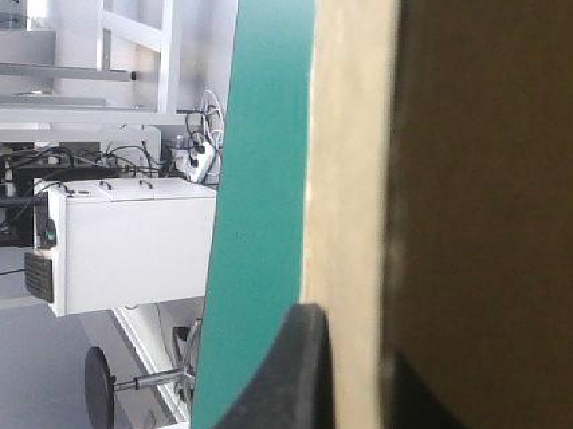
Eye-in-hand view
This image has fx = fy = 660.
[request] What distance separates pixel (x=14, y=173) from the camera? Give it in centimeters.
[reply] 291.3 centimeters
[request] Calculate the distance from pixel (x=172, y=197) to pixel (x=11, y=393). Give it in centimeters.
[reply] 170.5 centimeters
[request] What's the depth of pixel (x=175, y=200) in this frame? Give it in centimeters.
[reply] 285.7 centimeters
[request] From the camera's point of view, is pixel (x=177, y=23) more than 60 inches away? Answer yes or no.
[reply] yes
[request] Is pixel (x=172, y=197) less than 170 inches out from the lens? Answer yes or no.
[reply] yes
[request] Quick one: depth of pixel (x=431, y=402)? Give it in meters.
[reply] 0.083 meters
